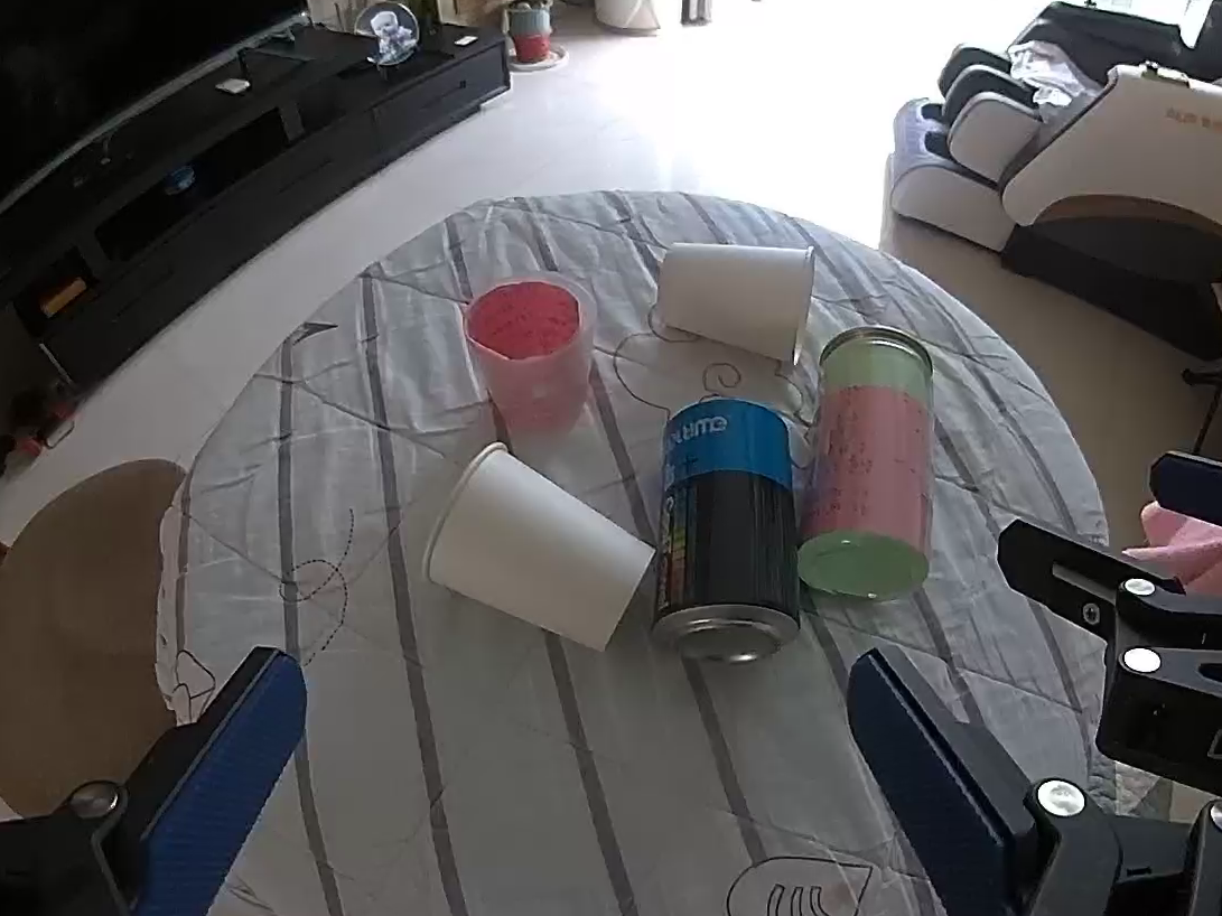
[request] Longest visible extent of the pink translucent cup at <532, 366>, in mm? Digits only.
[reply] 87
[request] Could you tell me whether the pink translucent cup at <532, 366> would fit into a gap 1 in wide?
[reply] No
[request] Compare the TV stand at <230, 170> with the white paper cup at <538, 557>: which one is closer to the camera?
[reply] white paper cup
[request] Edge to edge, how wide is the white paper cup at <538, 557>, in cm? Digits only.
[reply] 5.9
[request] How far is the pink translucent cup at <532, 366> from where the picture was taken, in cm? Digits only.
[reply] 33.6
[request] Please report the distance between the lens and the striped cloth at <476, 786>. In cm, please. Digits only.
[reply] 27.9
